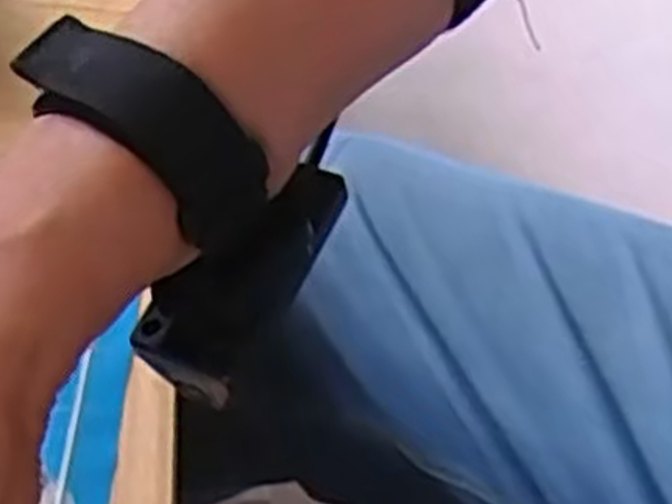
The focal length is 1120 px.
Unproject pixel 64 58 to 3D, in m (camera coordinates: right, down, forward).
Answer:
(-0.065, -0.047, 0.262)

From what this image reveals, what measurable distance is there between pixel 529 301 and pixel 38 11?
0.905 feet

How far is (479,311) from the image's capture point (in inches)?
19.27

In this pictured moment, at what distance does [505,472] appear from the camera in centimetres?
47.3

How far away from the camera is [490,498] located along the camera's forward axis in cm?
49.3

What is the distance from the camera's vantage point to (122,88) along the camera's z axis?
0.252 meters

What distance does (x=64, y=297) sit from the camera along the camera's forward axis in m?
0.244

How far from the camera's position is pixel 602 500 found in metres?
0.457

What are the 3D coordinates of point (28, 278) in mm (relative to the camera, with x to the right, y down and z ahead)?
(-67, 6, 239)

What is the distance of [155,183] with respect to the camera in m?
0.252

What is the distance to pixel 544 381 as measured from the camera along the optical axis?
1.552ft

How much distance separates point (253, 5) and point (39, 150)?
0.200 feet

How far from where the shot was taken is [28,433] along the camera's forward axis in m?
0.247

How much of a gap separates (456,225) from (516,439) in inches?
3.66

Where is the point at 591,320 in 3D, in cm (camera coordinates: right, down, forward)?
(10.1, 2.7, 47.4)

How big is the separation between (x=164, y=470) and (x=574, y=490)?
0.170 meters
